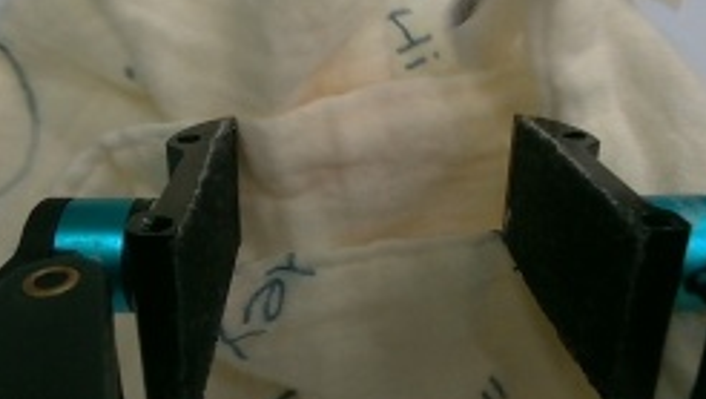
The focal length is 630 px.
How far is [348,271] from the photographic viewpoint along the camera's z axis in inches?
5.13

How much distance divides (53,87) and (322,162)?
0.073 metres

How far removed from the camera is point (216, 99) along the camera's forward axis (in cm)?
15.6

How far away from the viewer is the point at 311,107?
5.43 inches

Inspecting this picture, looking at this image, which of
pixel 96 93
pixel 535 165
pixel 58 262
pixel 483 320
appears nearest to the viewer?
pixel 58 262

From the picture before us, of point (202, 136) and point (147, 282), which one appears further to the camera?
point (202, 136)

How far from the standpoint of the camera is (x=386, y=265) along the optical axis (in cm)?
13.1

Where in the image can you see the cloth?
[305,101]

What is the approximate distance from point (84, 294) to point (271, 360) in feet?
0.189

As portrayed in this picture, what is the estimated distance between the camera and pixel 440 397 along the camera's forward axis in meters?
0.118

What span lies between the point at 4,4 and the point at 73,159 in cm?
5.7

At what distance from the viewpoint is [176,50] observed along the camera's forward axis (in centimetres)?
15.6

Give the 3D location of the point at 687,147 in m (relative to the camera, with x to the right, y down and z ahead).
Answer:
(0.072, -0.011, 0.140)

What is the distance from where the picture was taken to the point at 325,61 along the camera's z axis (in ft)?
0.519

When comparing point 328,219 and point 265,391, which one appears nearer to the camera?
point 265,391

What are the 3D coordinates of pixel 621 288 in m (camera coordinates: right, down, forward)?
(0.031, 0.010, 0.077)

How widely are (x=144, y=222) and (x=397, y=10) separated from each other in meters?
0.106

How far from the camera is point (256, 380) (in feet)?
0.376
